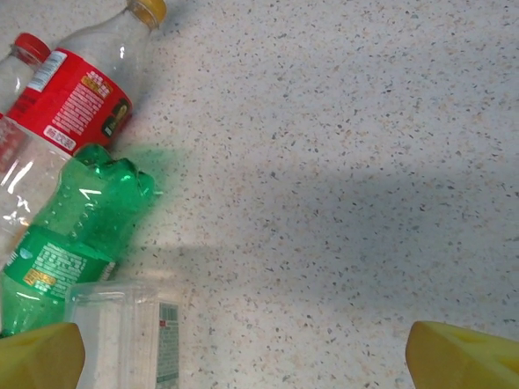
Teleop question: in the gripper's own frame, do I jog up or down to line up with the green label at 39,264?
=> down
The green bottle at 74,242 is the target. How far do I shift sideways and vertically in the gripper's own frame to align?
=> left by 10.4 cm, down by 3.9 cm
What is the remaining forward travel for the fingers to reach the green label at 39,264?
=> 10.2 cm
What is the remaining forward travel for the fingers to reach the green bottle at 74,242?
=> 11.5 cm
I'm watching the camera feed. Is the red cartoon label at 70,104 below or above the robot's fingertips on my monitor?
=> above
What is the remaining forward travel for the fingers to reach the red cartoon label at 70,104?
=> 18.4 cm
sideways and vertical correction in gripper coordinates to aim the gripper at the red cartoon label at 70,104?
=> left by 12.2 cm, up by 3.4 cm
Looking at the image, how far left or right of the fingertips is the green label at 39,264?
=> left by 12.2 cm
